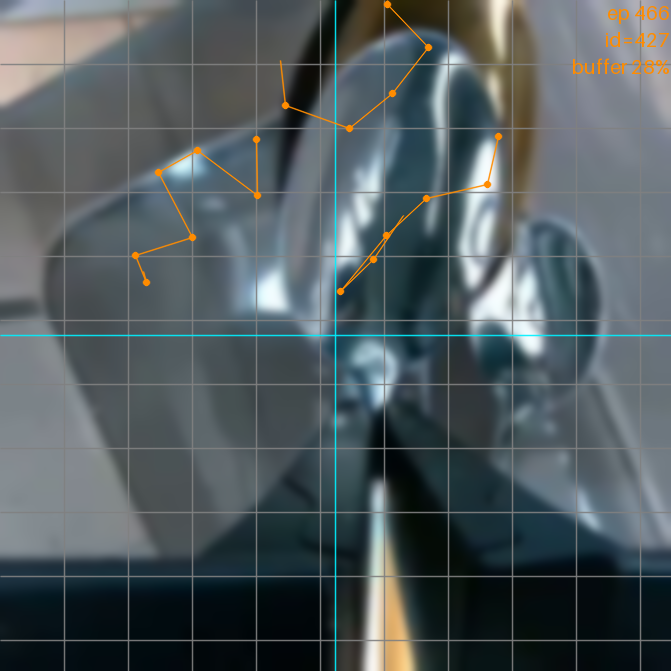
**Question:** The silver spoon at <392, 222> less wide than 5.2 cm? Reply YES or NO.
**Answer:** YES

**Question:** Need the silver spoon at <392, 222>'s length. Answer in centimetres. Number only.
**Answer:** 5.6

